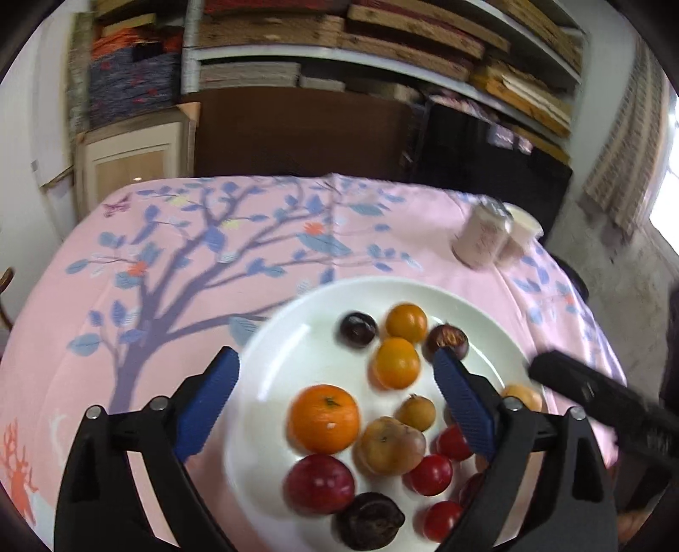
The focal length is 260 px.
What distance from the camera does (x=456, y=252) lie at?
35.0 cm

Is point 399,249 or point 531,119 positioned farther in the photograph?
point 531,119

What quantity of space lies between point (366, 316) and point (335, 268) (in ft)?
0.302

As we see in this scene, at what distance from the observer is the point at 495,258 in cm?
32.6

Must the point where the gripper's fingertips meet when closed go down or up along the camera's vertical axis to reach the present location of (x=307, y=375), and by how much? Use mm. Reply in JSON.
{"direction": "down", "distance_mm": 36}

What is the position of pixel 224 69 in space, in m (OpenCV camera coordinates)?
(-0.423, -0.804, 0.686)

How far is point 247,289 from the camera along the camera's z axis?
0.807 ft

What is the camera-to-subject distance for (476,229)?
12.09 inches

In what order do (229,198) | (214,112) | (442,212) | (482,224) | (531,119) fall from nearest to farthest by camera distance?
(482,224) < (229,198) < (442,212) < (214,112) < (531,119)

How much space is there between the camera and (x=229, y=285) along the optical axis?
0.803ft

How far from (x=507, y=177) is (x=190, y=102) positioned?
1.358 m

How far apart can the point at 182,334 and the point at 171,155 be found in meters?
0.915

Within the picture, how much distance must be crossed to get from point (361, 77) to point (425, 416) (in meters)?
1.162

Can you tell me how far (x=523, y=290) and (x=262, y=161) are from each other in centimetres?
93.9

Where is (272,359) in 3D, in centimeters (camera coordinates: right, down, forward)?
(-4.4, 5.6, 17.5)

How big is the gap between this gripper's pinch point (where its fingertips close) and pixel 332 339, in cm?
8.0

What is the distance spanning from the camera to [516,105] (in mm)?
748

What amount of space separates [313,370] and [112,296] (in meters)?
0.230

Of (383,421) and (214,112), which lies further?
(214,112)

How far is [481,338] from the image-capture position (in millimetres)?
221

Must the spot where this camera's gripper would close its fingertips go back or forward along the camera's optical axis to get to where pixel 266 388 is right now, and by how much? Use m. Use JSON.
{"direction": "forward", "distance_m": 0.032}

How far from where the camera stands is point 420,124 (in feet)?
2.821

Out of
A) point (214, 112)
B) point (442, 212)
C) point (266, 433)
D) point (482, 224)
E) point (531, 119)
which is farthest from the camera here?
point (531, 119)

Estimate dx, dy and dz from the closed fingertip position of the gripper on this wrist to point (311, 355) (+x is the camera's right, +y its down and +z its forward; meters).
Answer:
(-0.018, 0.023, 0.065)

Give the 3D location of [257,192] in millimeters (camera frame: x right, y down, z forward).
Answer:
(-123, -138, 383)

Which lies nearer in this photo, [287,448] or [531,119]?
[287,448]

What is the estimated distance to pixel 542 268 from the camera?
355mm
